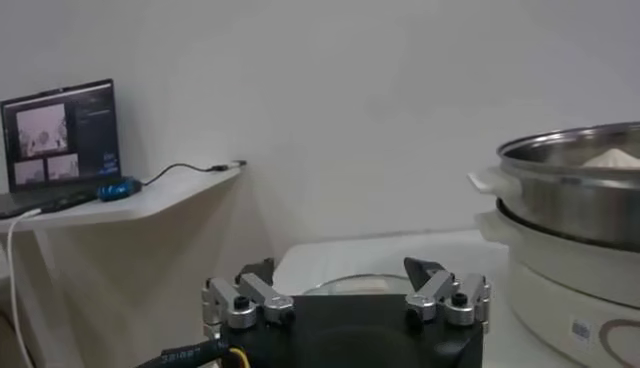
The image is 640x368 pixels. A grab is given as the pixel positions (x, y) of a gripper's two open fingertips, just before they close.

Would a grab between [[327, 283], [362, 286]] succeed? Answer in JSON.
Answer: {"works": false, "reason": "finger_hits_object"}

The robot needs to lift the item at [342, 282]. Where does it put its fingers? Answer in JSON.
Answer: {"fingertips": [[343, 295], [346, 275]]}

